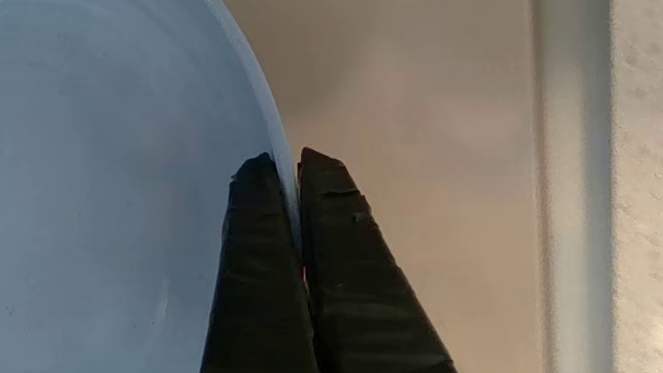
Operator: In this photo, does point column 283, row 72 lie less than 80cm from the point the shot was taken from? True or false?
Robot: true
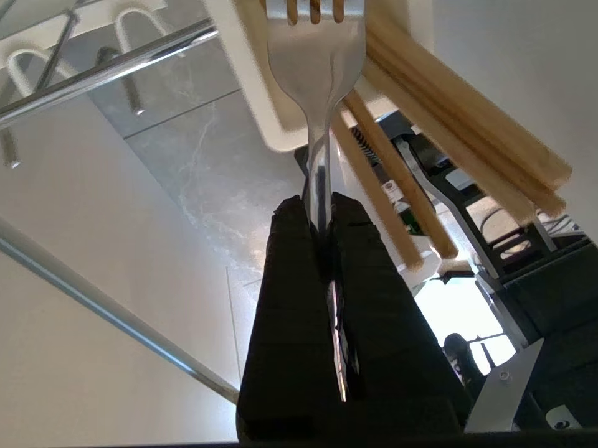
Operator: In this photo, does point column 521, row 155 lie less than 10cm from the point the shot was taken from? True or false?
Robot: false
